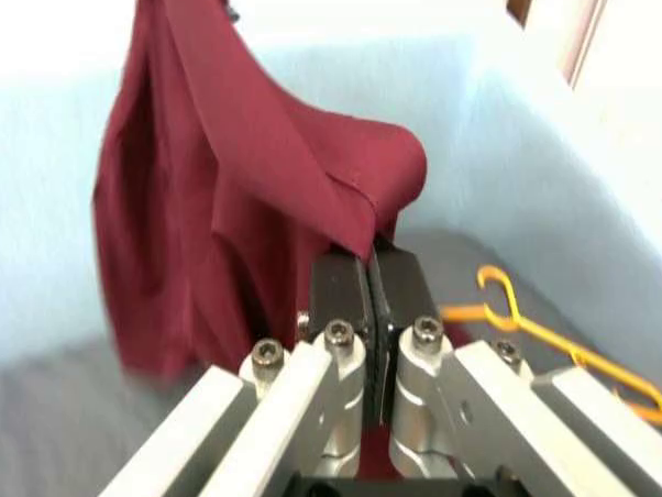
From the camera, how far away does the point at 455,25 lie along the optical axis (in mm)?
559

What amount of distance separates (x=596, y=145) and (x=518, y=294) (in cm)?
20.7

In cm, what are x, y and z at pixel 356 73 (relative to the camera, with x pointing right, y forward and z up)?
(3.7, 50.5, 18.7)

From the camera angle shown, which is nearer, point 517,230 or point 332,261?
point 332,261

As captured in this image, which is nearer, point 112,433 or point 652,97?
point 112,433

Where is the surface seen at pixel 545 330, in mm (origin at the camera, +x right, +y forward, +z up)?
(335, 559, -96)

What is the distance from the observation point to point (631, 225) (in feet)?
1.63

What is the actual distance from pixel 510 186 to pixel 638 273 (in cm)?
21.8

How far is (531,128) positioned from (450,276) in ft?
0.76

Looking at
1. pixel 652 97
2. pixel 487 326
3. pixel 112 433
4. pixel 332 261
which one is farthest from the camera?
pixel 652 97

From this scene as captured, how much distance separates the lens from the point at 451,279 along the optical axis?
0.65 m

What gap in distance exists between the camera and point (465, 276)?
0.65 m

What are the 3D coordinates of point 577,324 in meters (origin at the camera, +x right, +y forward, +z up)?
(0.402, 0.584, -0.093)

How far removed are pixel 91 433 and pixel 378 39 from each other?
0.54 metres

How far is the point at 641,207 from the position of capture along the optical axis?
0.48 metres

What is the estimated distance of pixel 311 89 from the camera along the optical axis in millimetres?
489

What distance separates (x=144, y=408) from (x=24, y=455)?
127mm

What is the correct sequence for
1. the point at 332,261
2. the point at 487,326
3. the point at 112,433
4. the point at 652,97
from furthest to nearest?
the point at 652,97
the point at 487,326
the point at 112,433
the point at 332,261

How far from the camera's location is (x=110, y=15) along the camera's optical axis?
46.1 cm

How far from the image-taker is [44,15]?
17.24 inches

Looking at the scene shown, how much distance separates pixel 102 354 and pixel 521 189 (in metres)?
0.71

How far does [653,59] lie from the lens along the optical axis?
2.911 feet

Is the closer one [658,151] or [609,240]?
[609,240]
